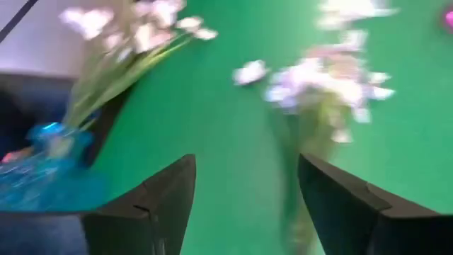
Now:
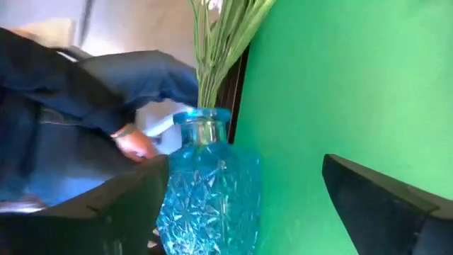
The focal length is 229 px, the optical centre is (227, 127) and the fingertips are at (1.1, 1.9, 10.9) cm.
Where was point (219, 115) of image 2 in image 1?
[80, 137]
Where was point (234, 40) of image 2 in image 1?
[115, 83]
